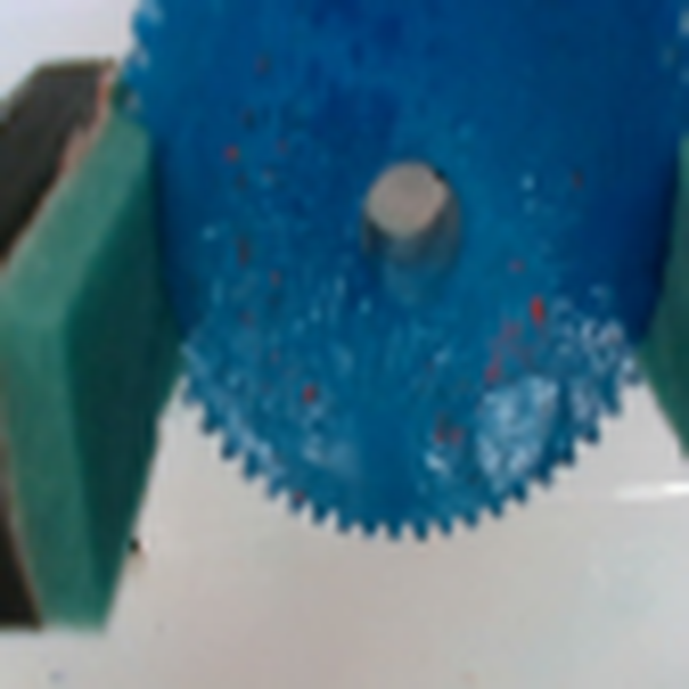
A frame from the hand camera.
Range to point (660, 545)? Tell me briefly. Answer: Point (660, 545) lies at roughly 435 millimeters from the camera.
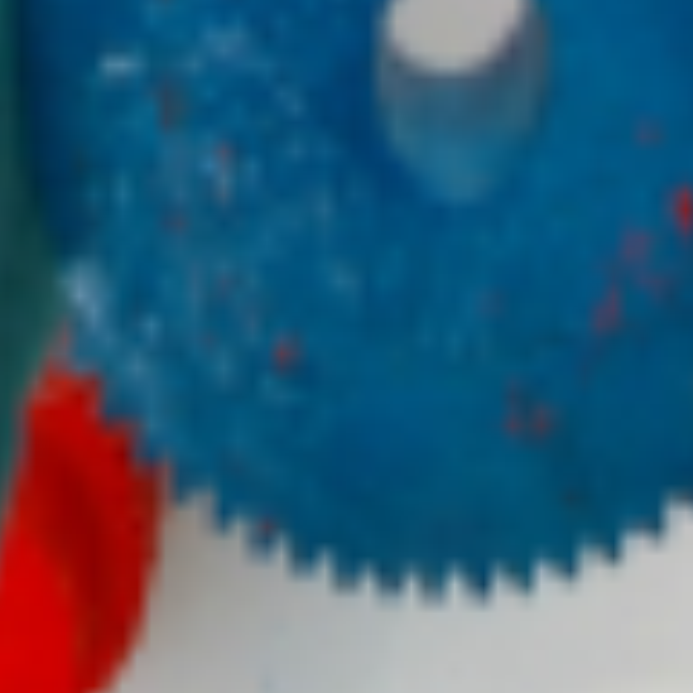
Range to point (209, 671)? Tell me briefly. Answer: Point (209, 671) lies at roughly 348 millimeters from the camera.
